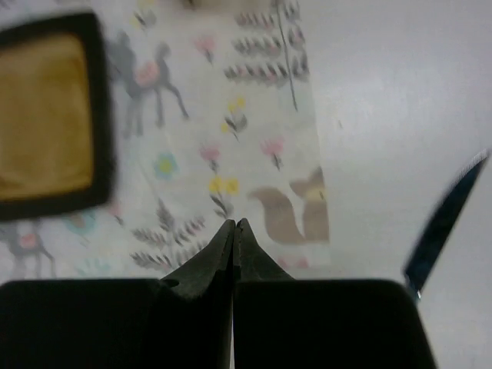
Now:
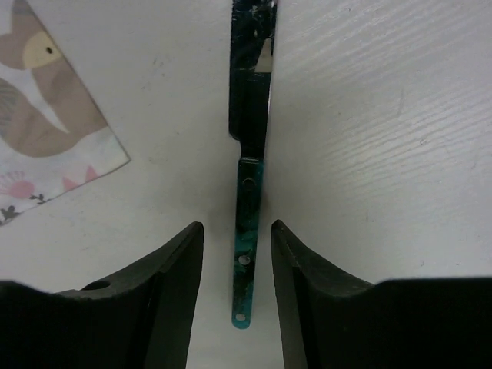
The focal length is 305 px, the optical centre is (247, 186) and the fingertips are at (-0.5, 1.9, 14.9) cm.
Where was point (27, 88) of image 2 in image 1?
[297, 208]
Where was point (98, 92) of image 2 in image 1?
[334, 223]
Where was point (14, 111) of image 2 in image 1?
[280, 216]
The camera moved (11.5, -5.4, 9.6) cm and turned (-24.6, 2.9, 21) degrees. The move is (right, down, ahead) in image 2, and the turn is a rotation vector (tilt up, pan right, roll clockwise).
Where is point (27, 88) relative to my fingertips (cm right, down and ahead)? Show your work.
Same point in image 1: (297, 208)
Lens distortion: small
With the camera's turn undone = (297, 208) rotated by (24.6, -2.9, -21) degrees = (264, 57)
Disparity in x = 264 − 27 = 237 px
Pixels from centre = 264 − 247 = 17 px
Depth = (focal length × move right − pixels from centre × move ahead) / disparity = (305 × 11.5 − 17 × 9.6) / 237 = (3507.5 − 163.2) / 237 = 3344.3 / 237 = 14.1 cm
Right of the camera = (x − centre x) × depth / focal length = (27 − 247) × 14.1 / 305 = -10.2 cm
Down from the camera = (y − centre y) × depth / focal length = (88 − 186) × 14.1 / 305 = -4.5 cm
Offset = (right, down, depth) − fingertips = (-10.2, -4.5, 14.1) − (-0.5, 1.9, 14.9) = (-9.7, -6.4, -0.8) cm
Between the fingers? no
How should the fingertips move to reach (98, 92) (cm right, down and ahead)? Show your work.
Same point in image 1: (334, 223)
Lens distortion: small
With the camera's turn undone = (334, 223) rotated by (24.6, -2.9, -21) degrees = (306, 59)
Disparity in x = 306 − 98 = 208 px
Pixels from centre = 306 − 247 = 59 px
Depth = (focal length × move right − pixels from centre × move ahead) / disparity = (305 × 11.5 − 59 × 9.6) / 208 = (3507.5 − 566.4) / 208 = 2941.1 / 208 = 14.1 cm
Right of the camera = (x − centre x) × depth / focal length = (98 − 247) × 14.1 / 305 = -6.9 cm
Down from the camera = (y − centre y) × depth / focal length = (92 − 186) × 14.1 / 305 = -4.3 cm
Offset = (right, down, depth) − fingertips = (-6.9, -4.3, 14.1) − (-0.5, 1.9, 14.9) = (-6.4, -6.2, -0.8) cm
Between the fingers? no
